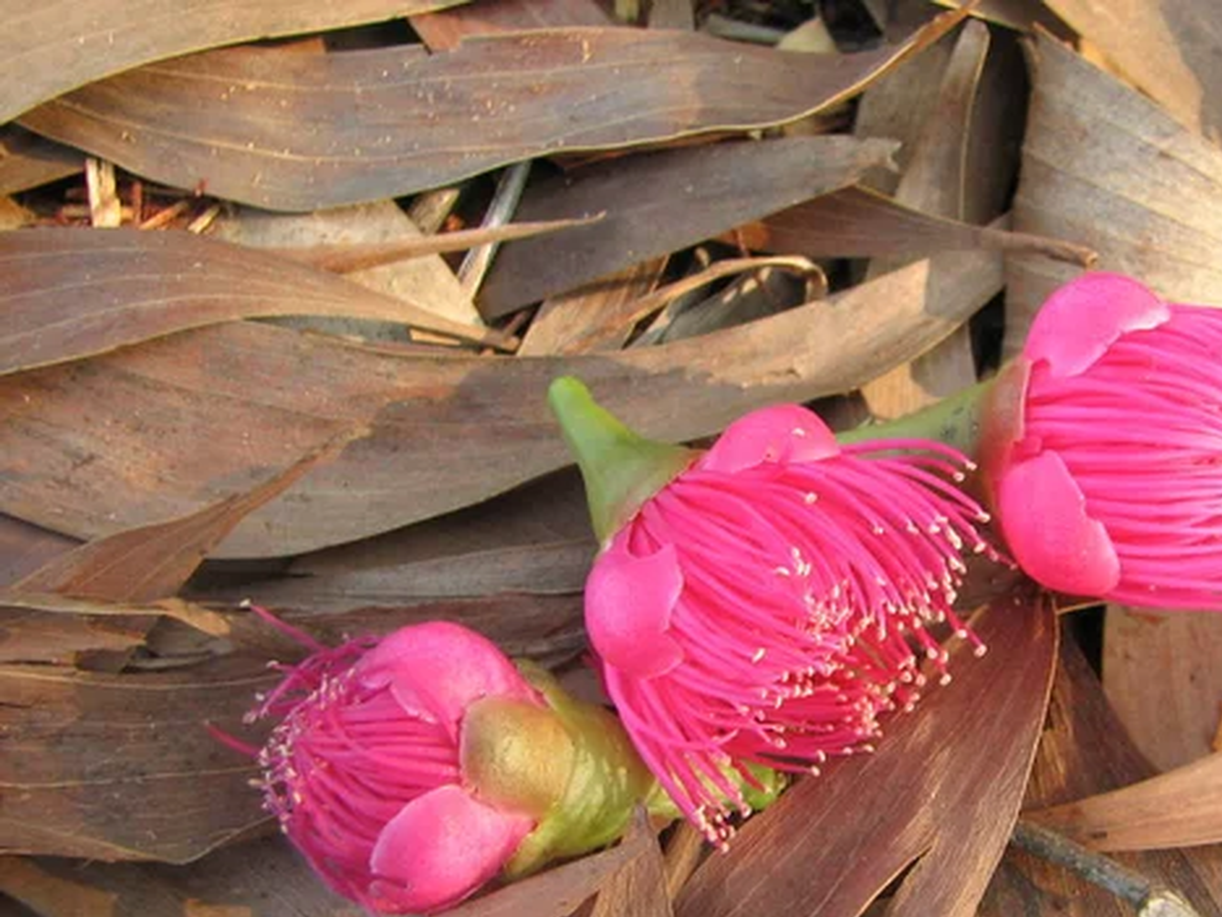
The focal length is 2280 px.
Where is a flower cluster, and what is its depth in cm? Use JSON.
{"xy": [797, 596], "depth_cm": 24.1}
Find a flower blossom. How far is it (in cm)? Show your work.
Location: (771, 596)
Edge pixels: (635, 743), (928, 445)
Span in pixels = sqrt((928 - 635)**2 + (743 - 445)**2) = 418 px
Real span ~ 4.5 cm
Depth = focal length * real span / span in pixels = 2280 * 4.5 / 418 = 24.5 cm
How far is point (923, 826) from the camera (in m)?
0.251
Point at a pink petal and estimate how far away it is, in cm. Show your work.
Location: (442, 672)
Edge pixels: (361, 662), (536, 691)
Span in pixels = sqrt((536 - 361)**2 + (691 - 662)**2) = 177 px
Real span ~ 1.9 cm
Depth = focal length * real span / span in pixels = 2280 * 1.9 / 177 = 24.5 cm
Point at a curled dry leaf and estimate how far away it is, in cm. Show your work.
Location: (439, 108)
Edge pixels: (40, 131), (956, 22)
Span in pixels = sqrt((956 - 40)**2 + (131 - 22)**2) = 922 px
Real span ~ 11.2 cm
Depth = focal length * real span / span in pixels = 2280 * 11.2 / 922 = 27.7 cm
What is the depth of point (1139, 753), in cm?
26.9
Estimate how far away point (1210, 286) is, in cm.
28.7
